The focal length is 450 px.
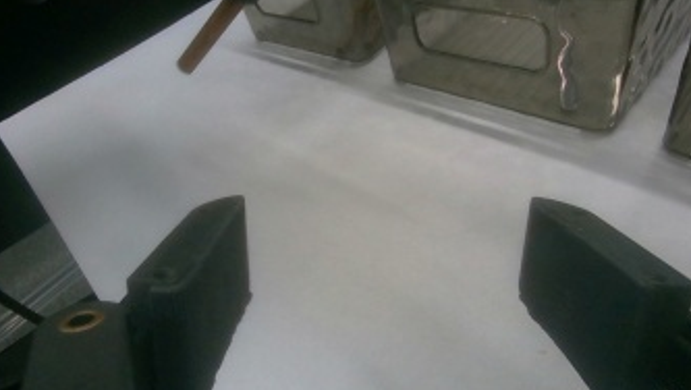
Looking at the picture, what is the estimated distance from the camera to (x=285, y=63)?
38.7 cm

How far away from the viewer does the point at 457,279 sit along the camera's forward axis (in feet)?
0.661

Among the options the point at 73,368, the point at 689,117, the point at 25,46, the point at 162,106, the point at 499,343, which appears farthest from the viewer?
the point at 25,46

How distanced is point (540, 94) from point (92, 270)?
0.909ft

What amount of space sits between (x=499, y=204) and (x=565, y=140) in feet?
0.184

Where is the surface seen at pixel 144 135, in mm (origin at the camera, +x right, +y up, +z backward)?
(-164, 48, -365)

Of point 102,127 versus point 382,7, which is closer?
point 382,7

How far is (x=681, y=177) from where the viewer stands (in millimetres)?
206

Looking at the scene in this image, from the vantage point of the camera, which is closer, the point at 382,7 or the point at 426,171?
the point at 426,171

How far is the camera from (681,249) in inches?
7.20

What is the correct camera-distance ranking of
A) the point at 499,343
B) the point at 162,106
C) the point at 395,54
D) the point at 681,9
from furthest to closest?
the point at 162,106
the point at 395,54
the point at 681,9
the point at 499,343

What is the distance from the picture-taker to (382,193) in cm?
25.0

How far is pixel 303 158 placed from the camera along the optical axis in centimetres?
29.0

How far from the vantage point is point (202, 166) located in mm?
313

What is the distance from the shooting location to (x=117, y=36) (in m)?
1.099

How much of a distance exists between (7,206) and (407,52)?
1288 mm

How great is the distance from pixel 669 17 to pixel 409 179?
5.98 inches

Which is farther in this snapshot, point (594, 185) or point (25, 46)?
point (25, 46)

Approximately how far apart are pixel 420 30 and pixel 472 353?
0.188m

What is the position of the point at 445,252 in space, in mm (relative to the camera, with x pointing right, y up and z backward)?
(47, -27, -213)

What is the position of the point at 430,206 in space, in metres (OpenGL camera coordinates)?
(0.044, -0.006, -0.235)

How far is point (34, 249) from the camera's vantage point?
1.297 metres

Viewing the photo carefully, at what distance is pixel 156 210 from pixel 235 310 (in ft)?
0.743
